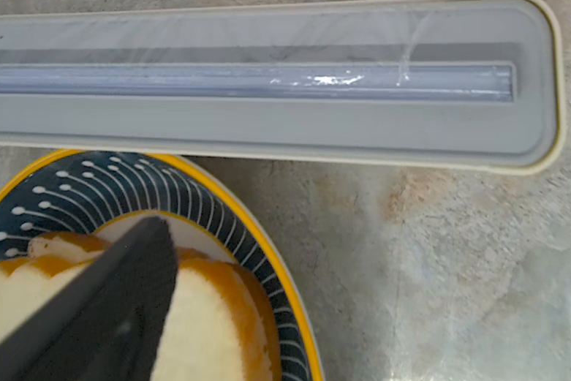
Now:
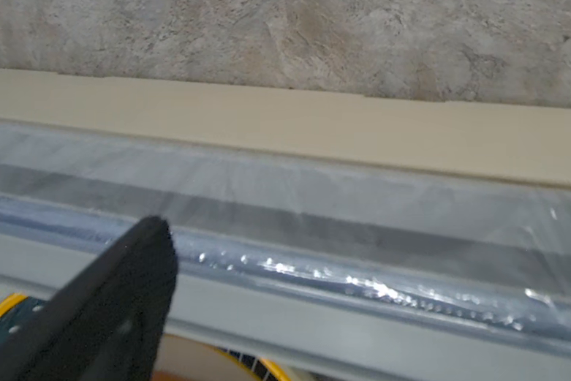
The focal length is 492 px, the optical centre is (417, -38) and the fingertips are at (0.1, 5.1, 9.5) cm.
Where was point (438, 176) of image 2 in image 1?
[320, 7]
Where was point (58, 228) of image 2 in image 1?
[60, 84]
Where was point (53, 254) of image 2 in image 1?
[56, 104]
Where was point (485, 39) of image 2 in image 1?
out of view
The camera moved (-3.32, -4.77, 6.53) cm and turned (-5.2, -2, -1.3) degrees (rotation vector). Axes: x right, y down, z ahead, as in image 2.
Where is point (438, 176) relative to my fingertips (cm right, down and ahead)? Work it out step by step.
Match in image 1: (320, 7)
Lens distortion: small
Without the rotation = (320, 7) rotated by (5.2, 2, 1.3) degrees = (338, -40)
Shift in y = -40 − 176 = -216 px
Pixels from centre = -40 − (-38) = -2 px
Depth = (focal length × move down − pixels from centre × move ahead) / shift = (492 × (-4.77) − (-2) × 6.53) / (-216) = (-2346.84 − (-13.06)) / (-216) = -2333.78 / (-216) = 10.8 cm
Right of the camera ≈ 0.5 cm
Down from the camera ≈ 4.4 cm
Offset = (right, down, depth) − fingertips = (0.5, 4.4, 10.8) − (0.1, 5.1, 9.5) = (0.4, -0.7, 1.3) cm
Would the fingertips close on that exact spot? maybe
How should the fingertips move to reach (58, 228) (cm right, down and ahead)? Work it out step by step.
Match in image 1: (60, 84)
Lens distortion: small
Without the rotation = (60, 84) rotated by (5.2, 2, 1.3) degrees = (89, 28)
Shift in y = 28 − 228 = -200 px
Pixels from centre = 28 − (-38) = 66 px
Depth = (focal length × move down − pixels from centre × move ahead) / shift = (492 × (-4.77) − 66 × 6.53) / (-200) = (-2346.84 − 430.98) / (-200) = -2777.82 / (-200) = 13.9 cm
Right of the camera ≈ -10.1 cm
Down from the camera ≈ 7.0 cm
Offset = (right, down, depth) − fingertips = (-10.1, 7.0, 13.9) − (0.1, 5.1, 9.5) = (-10.2, 1.9, 4.4) cm
Would the fingertips close on that exact spot? no
